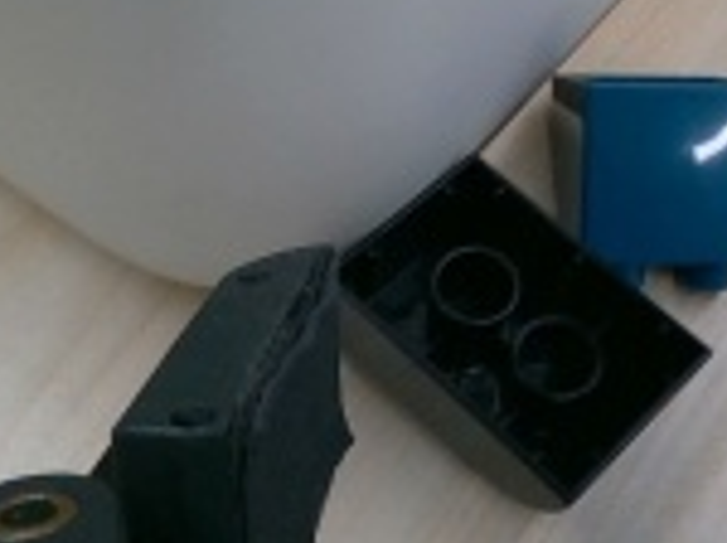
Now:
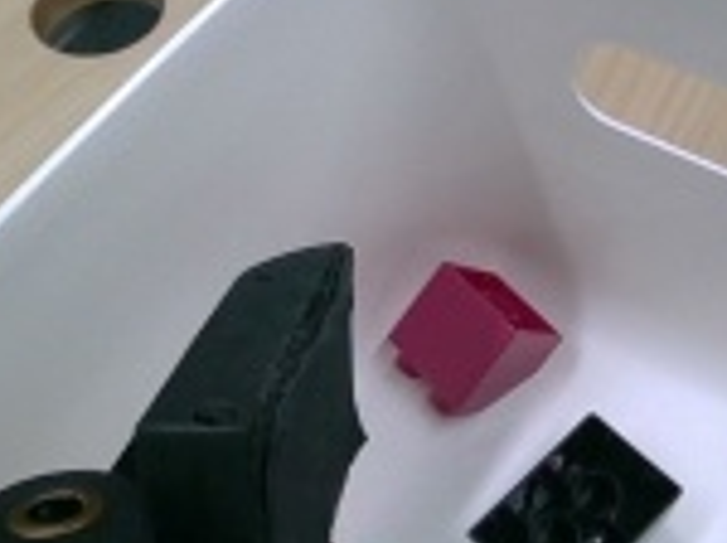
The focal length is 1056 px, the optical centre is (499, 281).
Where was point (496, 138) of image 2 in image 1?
out of view
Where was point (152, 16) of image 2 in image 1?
out of view
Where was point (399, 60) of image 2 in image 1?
out of view
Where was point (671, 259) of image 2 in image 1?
out of view
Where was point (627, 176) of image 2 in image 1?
out of view
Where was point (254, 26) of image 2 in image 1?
out of view
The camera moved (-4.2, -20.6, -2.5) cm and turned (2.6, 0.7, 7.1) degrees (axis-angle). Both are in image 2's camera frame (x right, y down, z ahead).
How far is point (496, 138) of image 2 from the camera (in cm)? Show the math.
Match in image 1: out of view, so can't triangulate
Depth ~ 27.3 cm
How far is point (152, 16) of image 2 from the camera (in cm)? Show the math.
Match in image 1: out of view, so can't triangulate
Depth ~ 40.4 cm
